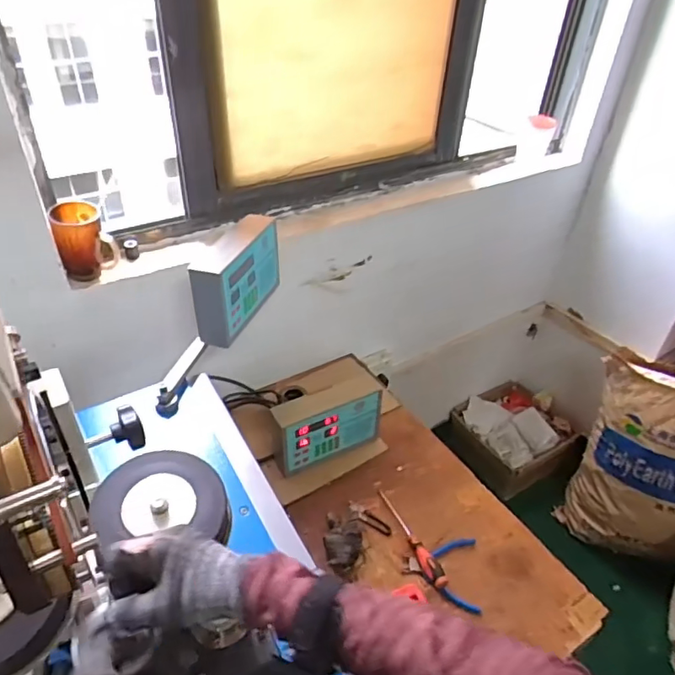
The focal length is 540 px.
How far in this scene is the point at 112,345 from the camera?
3.270ft

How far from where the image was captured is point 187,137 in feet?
3.128

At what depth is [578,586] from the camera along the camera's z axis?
0.928 metres

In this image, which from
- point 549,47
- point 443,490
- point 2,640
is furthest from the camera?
point 549,47

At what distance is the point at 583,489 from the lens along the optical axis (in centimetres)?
159.8

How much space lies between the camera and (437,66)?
3.855 feet

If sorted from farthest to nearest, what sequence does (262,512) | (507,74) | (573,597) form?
(507,74) → (573,597) → (262,512)

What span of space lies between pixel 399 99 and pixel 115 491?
0.979 m

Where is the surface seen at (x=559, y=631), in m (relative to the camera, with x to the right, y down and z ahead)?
(0.361, 0.478, 0.882)

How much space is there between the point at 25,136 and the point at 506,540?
1.062 metres

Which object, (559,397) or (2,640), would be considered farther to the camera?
(559,397)

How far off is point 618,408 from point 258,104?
1.171 meters

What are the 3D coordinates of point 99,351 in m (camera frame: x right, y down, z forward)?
(-0.440, 0.027, 0.990)

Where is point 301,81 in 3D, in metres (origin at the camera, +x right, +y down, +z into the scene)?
(-0.070, -0.494, 1.050)

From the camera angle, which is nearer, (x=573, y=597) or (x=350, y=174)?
(x=573, y=597)

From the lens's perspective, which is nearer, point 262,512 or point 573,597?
point 262,512

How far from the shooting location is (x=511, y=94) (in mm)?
1607

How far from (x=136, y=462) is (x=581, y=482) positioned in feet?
4.644

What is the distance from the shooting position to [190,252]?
98.2cm

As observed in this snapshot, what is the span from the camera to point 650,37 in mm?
1247

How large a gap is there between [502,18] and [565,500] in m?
1.451

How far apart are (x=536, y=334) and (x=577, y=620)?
109.9 cm

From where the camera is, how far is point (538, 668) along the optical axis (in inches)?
13.60
